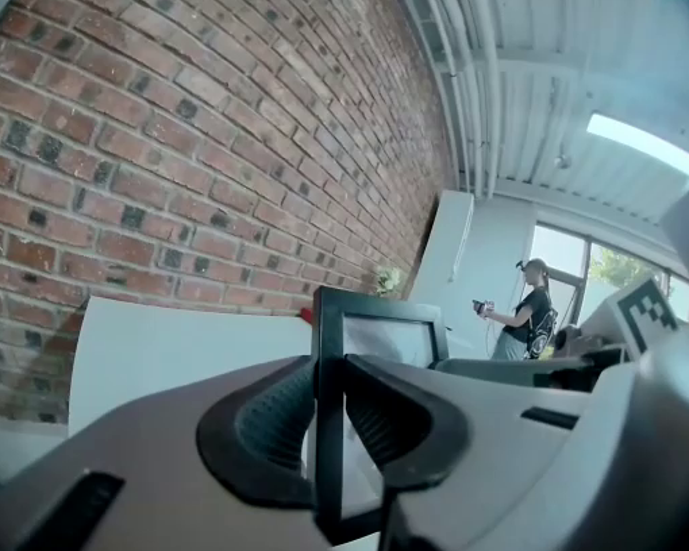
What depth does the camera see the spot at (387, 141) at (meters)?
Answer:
Approx. 0.795 m
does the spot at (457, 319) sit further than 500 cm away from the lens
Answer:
No
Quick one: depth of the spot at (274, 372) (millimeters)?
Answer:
Approx. 90 mm
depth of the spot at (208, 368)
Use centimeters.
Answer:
Approx. 26.4 cm
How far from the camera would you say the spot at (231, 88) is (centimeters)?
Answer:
Approx. 28.8 cm
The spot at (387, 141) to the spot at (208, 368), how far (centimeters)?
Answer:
Approx. 100.0 cm
